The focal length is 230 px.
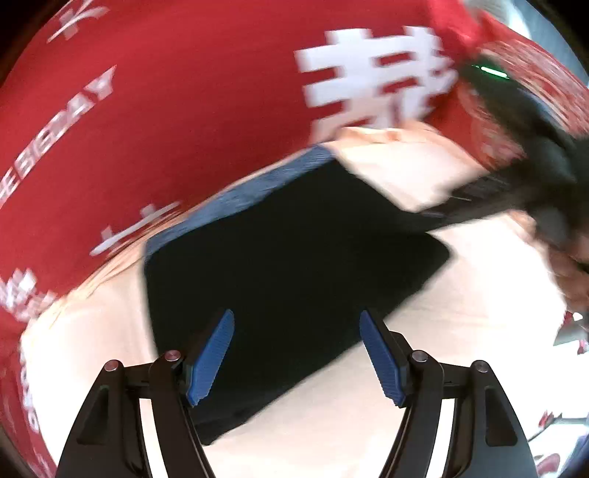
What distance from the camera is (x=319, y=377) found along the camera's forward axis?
180mm

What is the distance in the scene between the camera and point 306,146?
0.928 feet

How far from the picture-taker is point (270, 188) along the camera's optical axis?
251mm

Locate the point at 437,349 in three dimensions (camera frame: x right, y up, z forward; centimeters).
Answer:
(14.8, -10.2, 18.2)

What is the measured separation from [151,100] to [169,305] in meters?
0.20

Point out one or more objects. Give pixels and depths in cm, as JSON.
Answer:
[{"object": "red printed blanket", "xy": [165, 109], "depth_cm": 16.1}, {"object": "peach sheet", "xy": [460, 331], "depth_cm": 18.7}, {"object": "folded black pants", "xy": [280, 279], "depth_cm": 20.5}]

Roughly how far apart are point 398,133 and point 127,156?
1.182 feet

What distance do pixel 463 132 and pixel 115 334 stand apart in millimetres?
617

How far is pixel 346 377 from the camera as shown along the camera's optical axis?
179 millimetres

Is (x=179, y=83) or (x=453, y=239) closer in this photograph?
(x=179, y=83)

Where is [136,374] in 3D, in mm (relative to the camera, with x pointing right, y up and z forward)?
(-59, -47, 62)

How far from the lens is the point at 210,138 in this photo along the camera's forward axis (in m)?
0.20

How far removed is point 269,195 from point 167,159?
0.390ft

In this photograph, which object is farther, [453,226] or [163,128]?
[453,226]

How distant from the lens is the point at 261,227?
230 mm

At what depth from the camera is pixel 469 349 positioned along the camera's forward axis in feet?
0.58

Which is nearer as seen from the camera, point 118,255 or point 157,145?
point 157,145

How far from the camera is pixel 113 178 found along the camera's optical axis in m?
0.17
